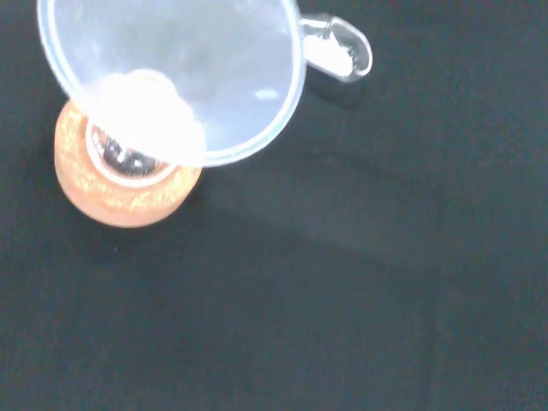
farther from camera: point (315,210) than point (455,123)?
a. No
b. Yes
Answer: a
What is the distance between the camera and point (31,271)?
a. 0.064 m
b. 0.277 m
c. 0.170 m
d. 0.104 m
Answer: b
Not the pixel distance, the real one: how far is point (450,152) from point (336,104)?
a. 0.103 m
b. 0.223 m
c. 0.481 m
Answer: a
